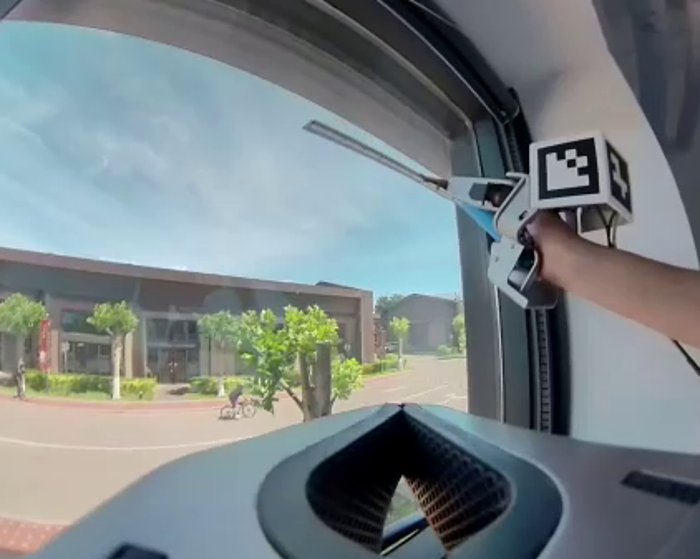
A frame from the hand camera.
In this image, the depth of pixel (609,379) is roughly 273 millimetres.
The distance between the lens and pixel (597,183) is 126 millimetres.
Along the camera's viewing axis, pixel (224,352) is 318 millimetres out.
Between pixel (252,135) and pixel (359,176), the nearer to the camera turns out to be pixel (252,135).
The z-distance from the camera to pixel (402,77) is 408 millimetres.
